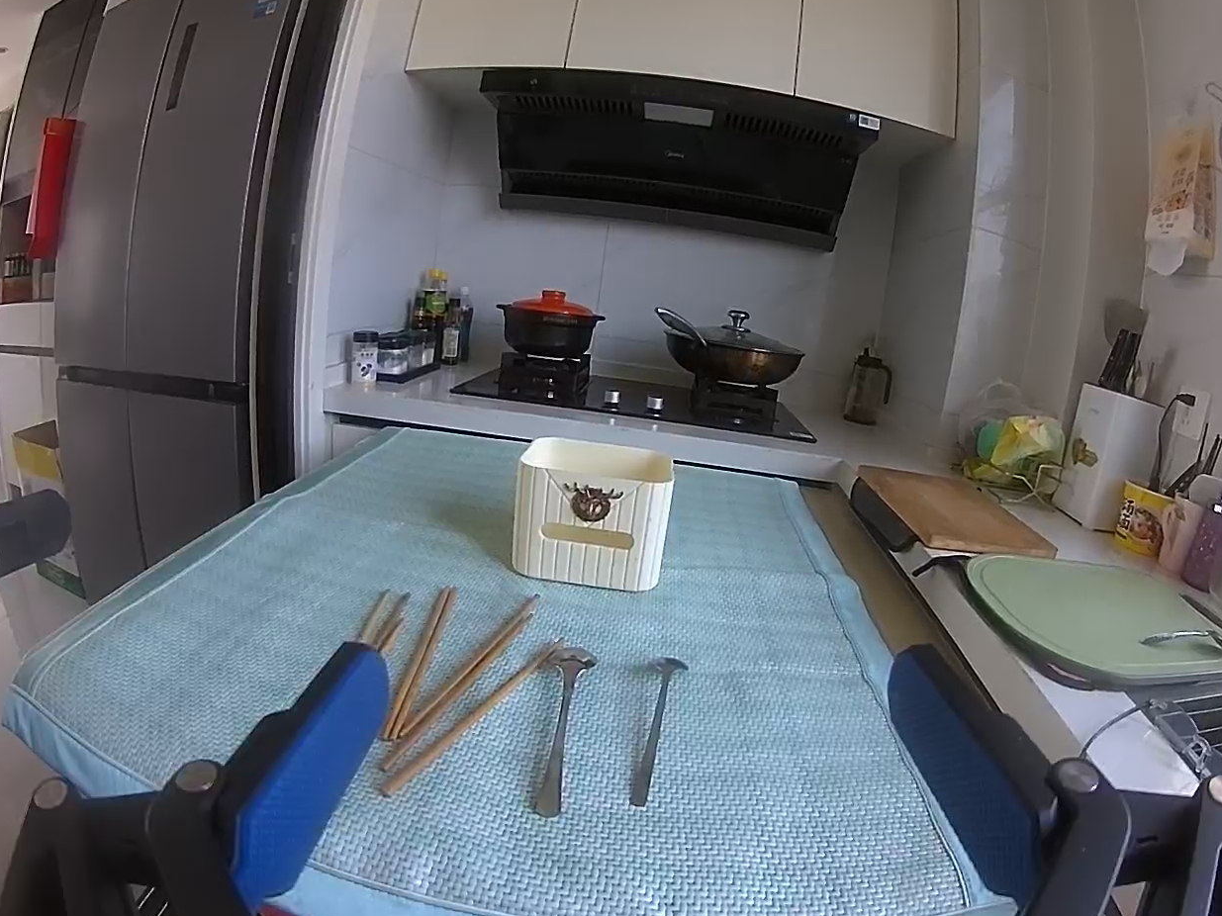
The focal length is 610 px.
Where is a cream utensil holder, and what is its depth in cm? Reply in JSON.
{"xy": [593, 506], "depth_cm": 61.8}
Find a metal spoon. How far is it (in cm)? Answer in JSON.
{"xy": [571, 658], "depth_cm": 50.3}
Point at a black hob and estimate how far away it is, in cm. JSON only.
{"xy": [554, 382], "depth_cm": 134.9}
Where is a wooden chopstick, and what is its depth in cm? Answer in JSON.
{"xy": [438, 748], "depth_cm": 37.1}
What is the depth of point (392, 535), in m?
0.689
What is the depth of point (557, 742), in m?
0.397
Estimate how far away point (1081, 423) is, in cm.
90.8
